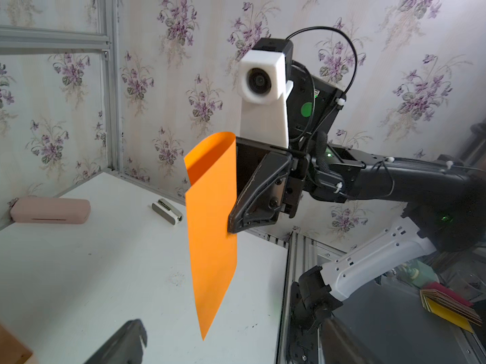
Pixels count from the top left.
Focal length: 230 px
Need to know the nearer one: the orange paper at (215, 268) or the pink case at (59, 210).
The orange paper

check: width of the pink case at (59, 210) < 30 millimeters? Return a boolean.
False

